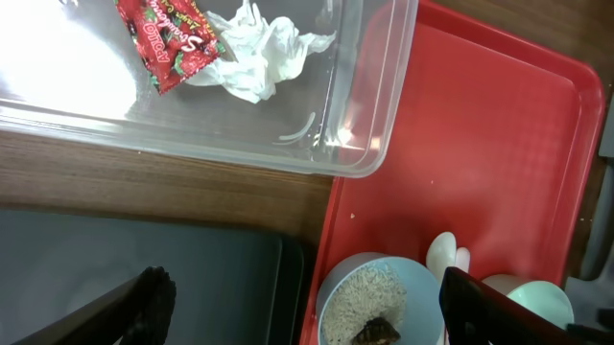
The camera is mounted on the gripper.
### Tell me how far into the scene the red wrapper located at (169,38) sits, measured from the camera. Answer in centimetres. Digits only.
21.5

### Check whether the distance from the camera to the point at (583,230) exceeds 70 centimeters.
Nope

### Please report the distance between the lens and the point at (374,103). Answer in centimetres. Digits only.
19.5

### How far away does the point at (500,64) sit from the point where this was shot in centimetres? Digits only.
32.2

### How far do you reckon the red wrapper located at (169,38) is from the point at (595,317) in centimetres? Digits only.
51.7

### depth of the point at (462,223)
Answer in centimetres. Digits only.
32.9

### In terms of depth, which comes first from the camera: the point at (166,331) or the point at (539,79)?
point at (166,331)

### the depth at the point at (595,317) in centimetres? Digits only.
35.4

